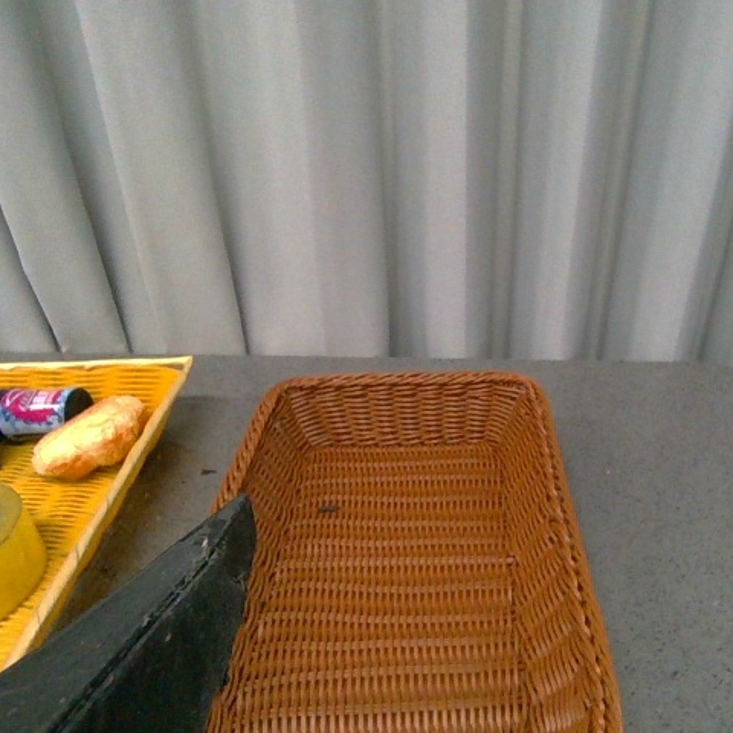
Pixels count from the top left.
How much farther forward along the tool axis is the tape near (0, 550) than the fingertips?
Close to 204 millimetres.
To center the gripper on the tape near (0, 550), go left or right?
I'd say left.
